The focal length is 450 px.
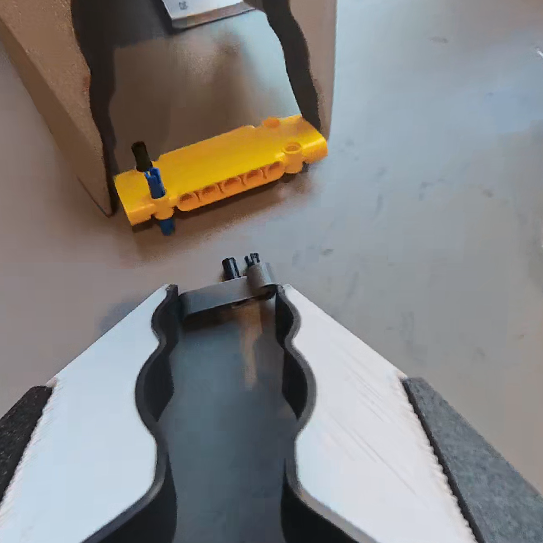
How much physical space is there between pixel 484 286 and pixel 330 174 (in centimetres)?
6.9

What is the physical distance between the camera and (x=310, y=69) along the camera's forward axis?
0.16 metres

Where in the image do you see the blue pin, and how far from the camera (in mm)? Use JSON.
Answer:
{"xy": [158, 187], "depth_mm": 145}

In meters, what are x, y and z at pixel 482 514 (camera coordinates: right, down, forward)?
(0.032, 0.038, 0.067)

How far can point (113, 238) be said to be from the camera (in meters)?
0.16

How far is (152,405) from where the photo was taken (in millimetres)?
94

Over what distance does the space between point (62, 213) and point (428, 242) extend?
0.13 metres

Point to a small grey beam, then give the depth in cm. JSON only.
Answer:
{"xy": [227, 294], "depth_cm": 14.7}

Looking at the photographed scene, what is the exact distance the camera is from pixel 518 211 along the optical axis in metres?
0.18

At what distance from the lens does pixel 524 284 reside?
0.564 ft

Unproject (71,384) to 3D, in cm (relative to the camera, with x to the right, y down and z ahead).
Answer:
(-4.2, 2.4, 8.8)

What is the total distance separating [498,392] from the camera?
0.16 meters

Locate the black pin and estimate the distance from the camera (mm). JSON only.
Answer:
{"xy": [141, 155], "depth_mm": 156}

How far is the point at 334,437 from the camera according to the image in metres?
0.08

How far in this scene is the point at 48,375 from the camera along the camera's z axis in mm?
138
